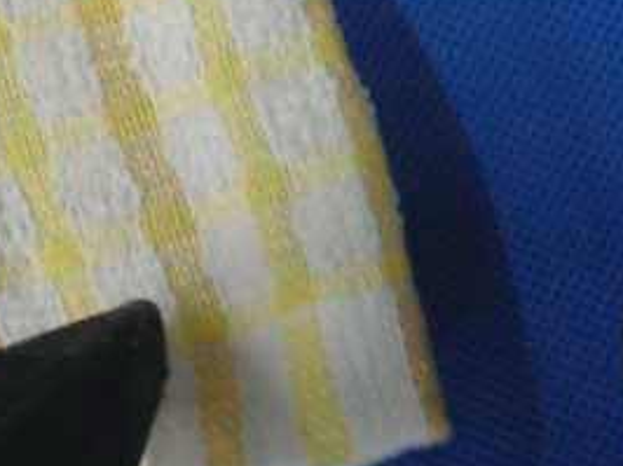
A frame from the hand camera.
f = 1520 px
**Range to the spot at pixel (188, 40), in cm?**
15.1 cm

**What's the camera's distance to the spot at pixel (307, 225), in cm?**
14.7 cm

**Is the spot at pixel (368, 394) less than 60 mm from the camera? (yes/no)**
no

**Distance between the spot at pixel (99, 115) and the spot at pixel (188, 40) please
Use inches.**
0.4 in

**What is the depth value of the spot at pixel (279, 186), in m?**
0.147 m

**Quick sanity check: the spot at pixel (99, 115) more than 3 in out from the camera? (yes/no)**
yes

